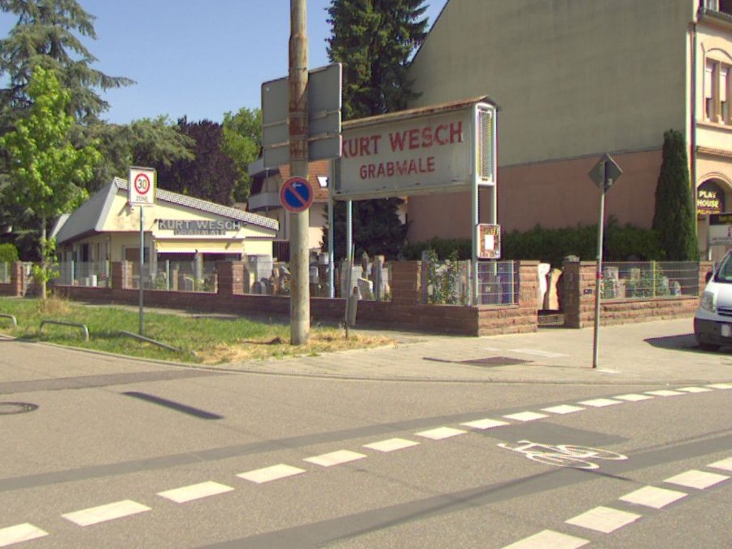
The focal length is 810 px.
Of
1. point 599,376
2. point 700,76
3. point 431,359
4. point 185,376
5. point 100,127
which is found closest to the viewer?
point 185,376

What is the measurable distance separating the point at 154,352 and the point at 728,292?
10.3 m

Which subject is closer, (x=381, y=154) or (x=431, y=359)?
(x=431, y=359)

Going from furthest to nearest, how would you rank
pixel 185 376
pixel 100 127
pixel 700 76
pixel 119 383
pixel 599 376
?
1. pixel 100 127
2. pixel 700 76
3. pixel 599 376
4. pixel 185 376
5. pixel 119 383

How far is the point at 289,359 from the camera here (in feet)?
38.1

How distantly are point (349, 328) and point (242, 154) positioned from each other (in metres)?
4.32

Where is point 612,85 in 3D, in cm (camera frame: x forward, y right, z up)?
(3006, 831, 633)

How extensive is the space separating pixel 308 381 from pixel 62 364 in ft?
11.5

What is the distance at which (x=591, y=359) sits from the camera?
13.1 metres

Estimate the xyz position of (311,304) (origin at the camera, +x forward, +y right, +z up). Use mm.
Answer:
(18363, -1270, -654)

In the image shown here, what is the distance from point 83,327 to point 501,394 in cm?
836

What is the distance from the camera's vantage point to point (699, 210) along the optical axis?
97.6 ft

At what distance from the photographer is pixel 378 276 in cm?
1695

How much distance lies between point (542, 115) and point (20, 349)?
24083 mm

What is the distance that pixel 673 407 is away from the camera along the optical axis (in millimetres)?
9027

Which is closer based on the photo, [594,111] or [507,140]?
[594,111]

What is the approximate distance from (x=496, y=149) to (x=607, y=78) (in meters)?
4.77

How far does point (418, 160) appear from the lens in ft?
57.4

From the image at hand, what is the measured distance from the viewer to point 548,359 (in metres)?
12.9

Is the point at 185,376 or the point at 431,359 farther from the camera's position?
the point at 431,359

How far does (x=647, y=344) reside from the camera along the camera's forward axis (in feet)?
52.3

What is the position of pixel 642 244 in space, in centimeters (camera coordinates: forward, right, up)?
(2785, 855, 95)

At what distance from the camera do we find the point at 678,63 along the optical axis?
29107mm
